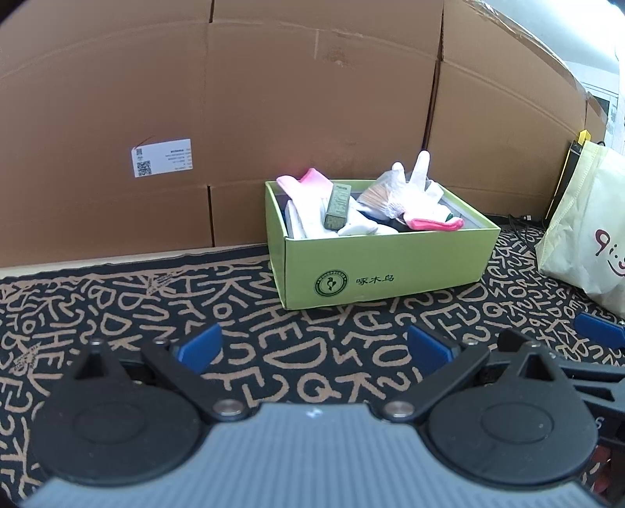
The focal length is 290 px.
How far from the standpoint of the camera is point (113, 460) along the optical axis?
35 millimetres

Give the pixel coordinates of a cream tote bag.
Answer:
(586,223)

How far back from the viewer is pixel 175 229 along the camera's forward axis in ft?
1.268

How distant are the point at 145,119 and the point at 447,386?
0.391m

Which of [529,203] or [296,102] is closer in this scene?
[296,102]

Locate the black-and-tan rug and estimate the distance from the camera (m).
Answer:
(117,305), 0.280 m

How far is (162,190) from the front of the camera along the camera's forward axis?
0.352 m

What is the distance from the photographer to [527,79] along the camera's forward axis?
41.6 cm

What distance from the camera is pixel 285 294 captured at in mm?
292

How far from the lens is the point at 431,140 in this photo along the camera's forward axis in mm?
441

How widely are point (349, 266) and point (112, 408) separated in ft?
0.840

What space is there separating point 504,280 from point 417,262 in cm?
19.5

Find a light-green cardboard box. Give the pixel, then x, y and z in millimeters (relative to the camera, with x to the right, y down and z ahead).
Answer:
(383,270), at (75, 18, 305)

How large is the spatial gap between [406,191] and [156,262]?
346 mm

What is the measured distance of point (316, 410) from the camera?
2.38 inches

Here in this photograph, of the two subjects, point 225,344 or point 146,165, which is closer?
point 225,344

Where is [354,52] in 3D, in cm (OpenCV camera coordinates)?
(5.7, -27.3, 32.8)

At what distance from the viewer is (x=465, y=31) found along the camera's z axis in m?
0.337

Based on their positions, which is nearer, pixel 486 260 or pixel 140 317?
pixel 140 317

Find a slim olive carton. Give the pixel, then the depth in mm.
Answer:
(338, 205), 324 mm

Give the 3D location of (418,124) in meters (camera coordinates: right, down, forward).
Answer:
(0.171, -0.207, 0.417)
